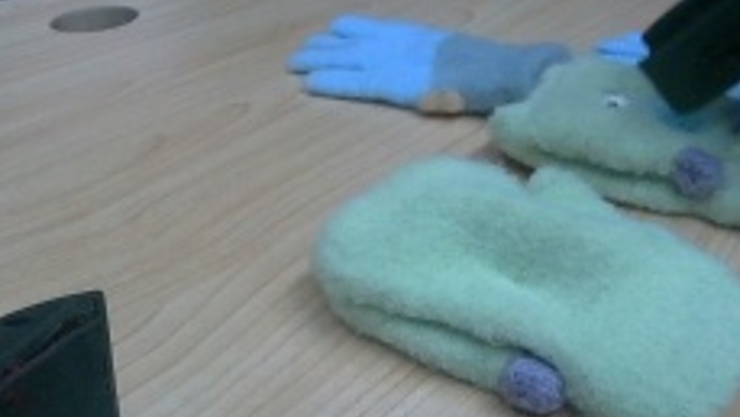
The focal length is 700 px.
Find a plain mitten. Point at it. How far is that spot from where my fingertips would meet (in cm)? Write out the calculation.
Where the fingertips would meet: pixel (454, 344), depth ≈ 11.4 cm
Plain mitten: pixel (550, 299), depth ≈ 17.5 cm
Forward = object depth - fingertip depth = 17.5 - 11.4 = 6.1 cm
Right of the fingertips ≈ 2.9 cm
Down from the fingertips ≈ -0.7 cm
Total distance = √(forward² + right² + down²) = √(6.1² + 2.9² + (-0.7)²) = 6.8 cm
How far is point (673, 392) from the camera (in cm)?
15.0
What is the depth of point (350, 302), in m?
0.185
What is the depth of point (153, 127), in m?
0.294
